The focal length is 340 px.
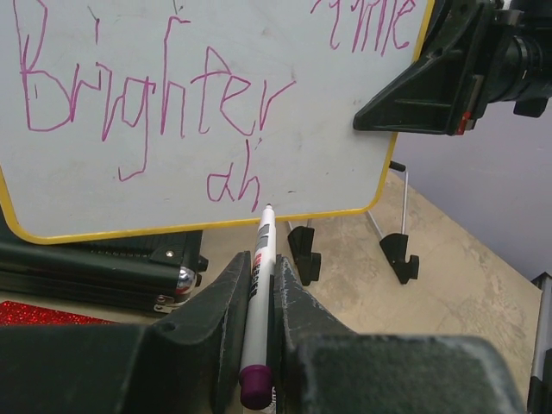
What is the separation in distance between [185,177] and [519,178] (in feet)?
1.914

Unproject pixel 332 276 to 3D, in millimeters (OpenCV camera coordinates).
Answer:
(61, 80, 404)

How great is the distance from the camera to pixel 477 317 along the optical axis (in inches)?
17.81

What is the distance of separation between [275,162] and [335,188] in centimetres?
6.5

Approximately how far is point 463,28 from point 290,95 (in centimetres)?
13.5

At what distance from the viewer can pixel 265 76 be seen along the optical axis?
0.755 ft

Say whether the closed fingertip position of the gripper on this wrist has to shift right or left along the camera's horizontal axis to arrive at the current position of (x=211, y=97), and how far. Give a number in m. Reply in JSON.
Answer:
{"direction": "left", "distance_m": 0.039}

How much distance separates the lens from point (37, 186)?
0.698ft

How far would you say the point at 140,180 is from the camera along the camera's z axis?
0.771ft

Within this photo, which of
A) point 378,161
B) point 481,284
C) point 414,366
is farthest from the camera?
point 481,284

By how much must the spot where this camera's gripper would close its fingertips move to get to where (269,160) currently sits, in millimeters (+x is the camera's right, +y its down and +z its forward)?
(-1, -63, 114)

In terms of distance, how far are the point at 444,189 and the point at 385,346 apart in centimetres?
69.5

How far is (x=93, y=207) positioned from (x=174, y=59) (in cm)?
11.5

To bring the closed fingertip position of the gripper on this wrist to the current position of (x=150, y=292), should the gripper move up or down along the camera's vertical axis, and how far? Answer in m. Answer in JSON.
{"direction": "down", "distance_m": 0.040}

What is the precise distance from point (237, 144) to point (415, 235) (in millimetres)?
390

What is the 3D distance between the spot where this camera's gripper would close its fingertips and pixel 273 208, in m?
0.140

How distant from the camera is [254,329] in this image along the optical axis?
10.0 centimetres

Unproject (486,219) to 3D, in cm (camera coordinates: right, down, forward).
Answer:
(38.5, 1.8, 62.5)

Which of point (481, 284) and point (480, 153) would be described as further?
point (480, 153)

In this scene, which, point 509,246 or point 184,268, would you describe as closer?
point 184,268

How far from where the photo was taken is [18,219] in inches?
8.60

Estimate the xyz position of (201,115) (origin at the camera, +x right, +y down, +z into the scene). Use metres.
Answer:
(-0.055, -0.064, 0.228)

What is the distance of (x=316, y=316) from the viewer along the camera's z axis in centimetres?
8.4

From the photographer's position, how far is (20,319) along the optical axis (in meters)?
0.219

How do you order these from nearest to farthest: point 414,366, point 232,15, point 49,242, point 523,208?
1. point 414,366
2. point 232,15
3. point 49,242
4. point 523,208

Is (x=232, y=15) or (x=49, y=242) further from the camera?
(x=49, y=242)

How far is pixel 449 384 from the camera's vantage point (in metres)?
0.032
